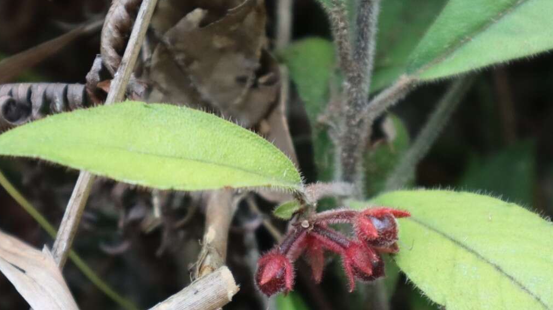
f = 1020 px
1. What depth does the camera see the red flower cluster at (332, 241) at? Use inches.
The camera is separated from the red flower cluster at (332, 241) by 8.4in.
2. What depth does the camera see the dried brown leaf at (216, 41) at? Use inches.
The camera is separated from the dried brown leaf at (216, 41) by 10.1in.
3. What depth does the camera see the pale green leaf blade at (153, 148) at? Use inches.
The camera is separated from the pale green leaf blade at (153, 148) by 7.5in.
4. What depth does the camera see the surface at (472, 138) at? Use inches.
The camera is separated from the surface at (472, 138) by 13.0in.
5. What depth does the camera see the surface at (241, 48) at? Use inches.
The camera is separated from the surface at (241, 48) by 10.2in.
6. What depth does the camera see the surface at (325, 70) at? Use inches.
The camera is separated from the surface at (325, 70) by 10.6in.
